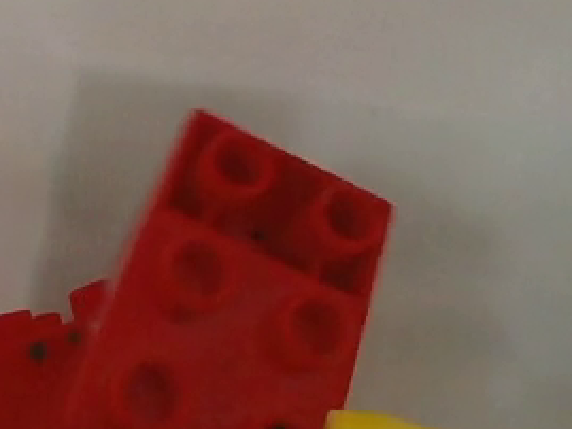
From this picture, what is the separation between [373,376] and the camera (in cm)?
14.9

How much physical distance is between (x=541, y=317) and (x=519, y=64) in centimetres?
4.3

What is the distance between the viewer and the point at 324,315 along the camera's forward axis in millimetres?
105

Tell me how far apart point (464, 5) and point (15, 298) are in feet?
0.322

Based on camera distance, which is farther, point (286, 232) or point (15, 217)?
point (15, 217)

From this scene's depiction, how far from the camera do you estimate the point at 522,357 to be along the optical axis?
14.9 cm

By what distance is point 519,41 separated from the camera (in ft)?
0.503

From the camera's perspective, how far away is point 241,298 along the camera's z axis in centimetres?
10.2

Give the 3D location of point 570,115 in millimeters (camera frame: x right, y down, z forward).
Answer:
(48, -17, 151)

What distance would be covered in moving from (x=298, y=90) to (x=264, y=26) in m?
0.014

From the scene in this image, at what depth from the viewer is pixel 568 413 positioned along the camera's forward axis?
0.147 m

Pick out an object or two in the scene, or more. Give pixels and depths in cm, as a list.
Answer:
- red brick (224, 353): 9.9 cm

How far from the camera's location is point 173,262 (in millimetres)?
99

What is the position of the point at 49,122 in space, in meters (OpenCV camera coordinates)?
(-0.046, -0.018, 0.157)

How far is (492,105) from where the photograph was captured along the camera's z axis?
0.153 m
